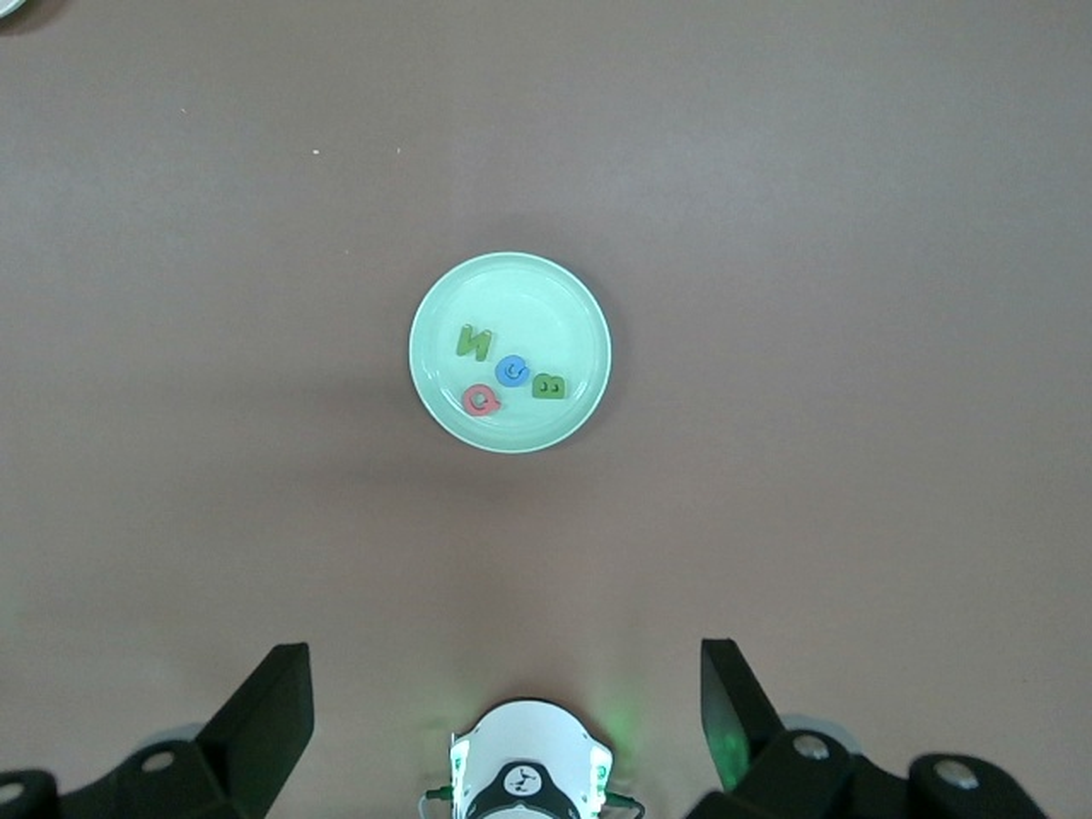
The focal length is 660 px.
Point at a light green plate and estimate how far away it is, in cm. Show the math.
Pixel: (509, 340)
Edge pixels: (510, 253), (510, 453)
Size in pixels = 453 - 253 = 200 px
Physical size ≈ 19.8 cm
Distance from the camera = focal length × physical size / size in pixels = 660 × 19.8 / 200 = 65.3 cm
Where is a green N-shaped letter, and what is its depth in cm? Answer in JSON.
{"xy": [468, 342], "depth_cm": 66.8}
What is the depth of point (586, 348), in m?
0.663
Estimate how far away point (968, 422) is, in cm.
66.6
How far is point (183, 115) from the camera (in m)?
0.638
